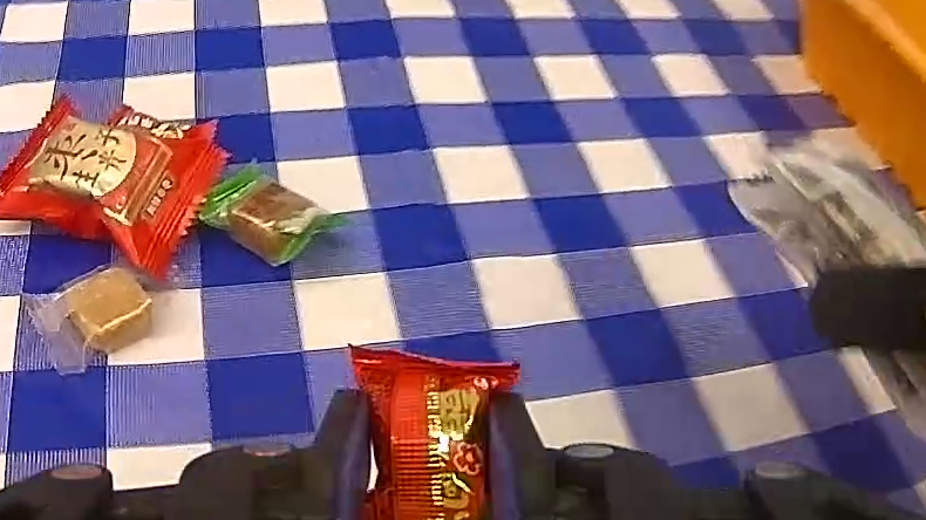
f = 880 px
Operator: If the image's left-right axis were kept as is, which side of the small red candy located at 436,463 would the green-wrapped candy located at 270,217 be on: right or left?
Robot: Left
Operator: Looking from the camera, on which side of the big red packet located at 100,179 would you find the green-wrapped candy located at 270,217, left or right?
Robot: Right
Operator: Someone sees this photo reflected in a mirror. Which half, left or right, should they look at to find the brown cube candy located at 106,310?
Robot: Right
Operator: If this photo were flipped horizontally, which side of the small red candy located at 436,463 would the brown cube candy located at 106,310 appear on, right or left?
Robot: Right
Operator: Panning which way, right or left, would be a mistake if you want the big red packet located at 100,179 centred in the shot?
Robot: Right
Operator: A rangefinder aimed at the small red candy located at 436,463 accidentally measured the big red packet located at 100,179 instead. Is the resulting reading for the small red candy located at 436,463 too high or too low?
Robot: Too high
